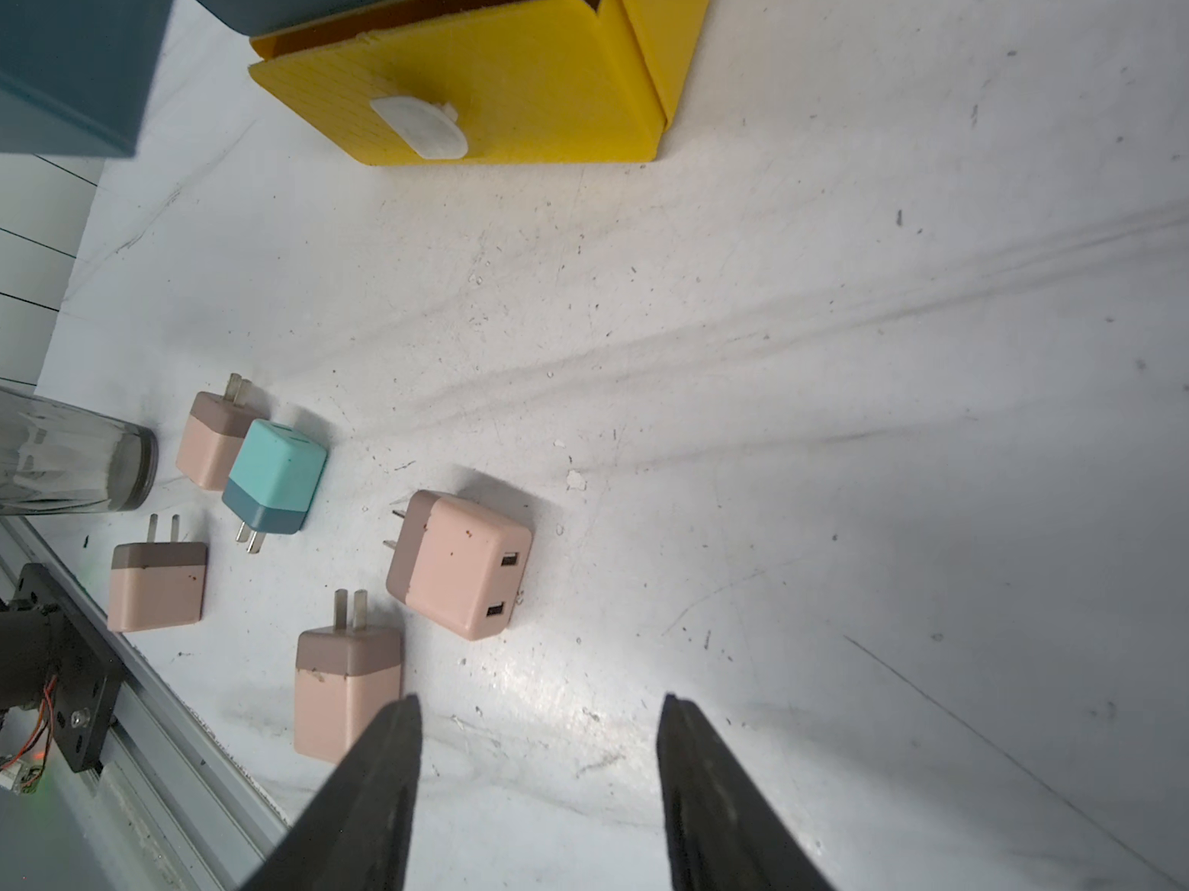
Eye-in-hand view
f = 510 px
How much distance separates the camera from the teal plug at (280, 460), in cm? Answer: 25.5 cm
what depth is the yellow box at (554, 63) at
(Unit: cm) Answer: 16.3 cm
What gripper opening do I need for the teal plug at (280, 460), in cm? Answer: 4.4 cm
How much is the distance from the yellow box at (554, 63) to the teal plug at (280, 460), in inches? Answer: 8.0 in
